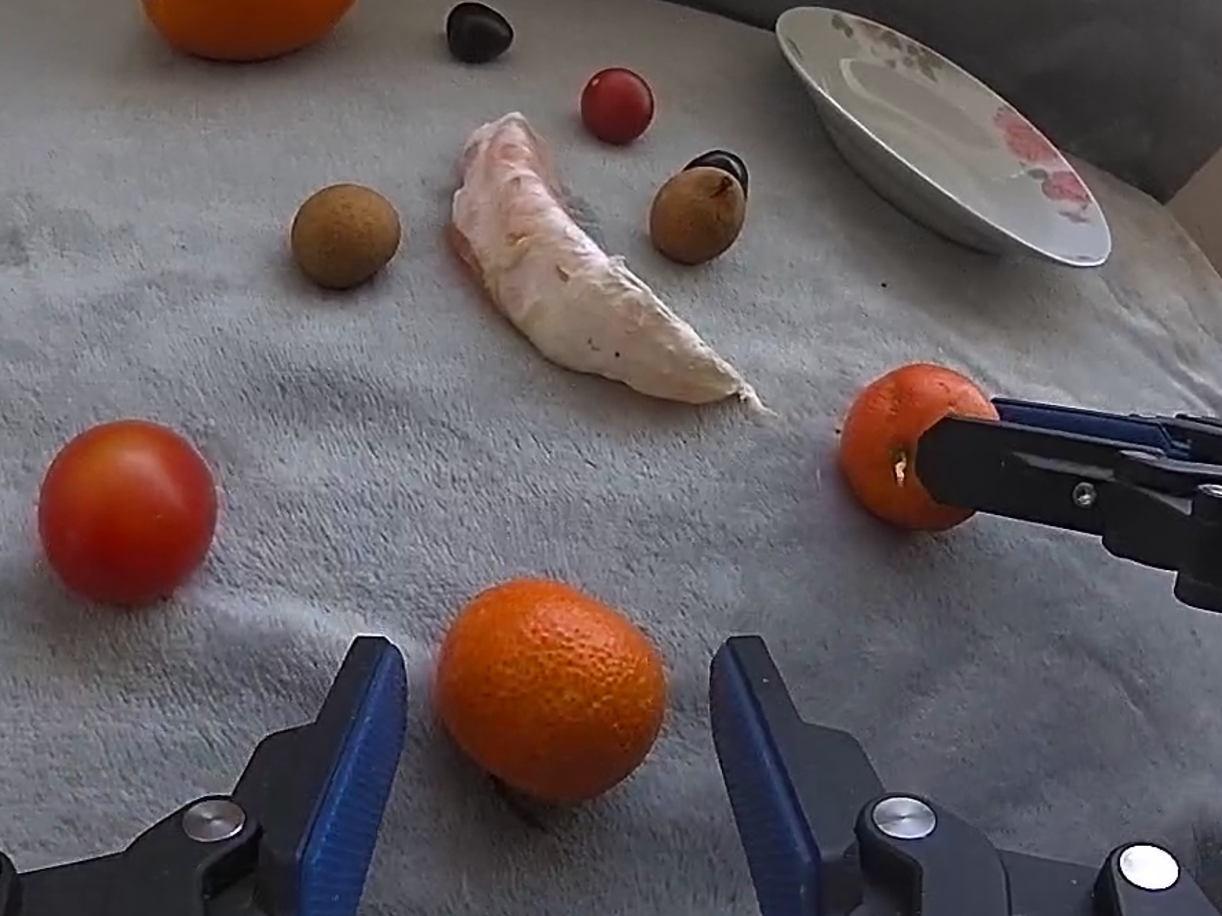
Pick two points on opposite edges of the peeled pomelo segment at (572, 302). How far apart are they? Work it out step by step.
Actual size ≈ 2.8 cm
Edges: (529, 340), (622, 261)
Apparent size = √((622 - 529)² + (340 - 261)²) = 122 px
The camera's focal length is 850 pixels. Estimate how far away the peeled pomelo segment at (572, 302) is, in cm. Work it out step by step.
Distance = focal length · actual size / apparent size = 850 · 2.8 / 122 = 19.5 cm
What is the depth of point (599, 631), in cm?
12.3
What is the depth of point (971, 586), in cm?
19.7
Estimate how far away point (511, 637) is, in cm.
12.1
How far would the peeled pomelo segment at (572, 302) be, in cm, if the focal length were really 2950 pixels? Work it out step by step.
Distance = focal length · actual size / apparent size = 2950 · 2.8 / 122 = 67.7 cm
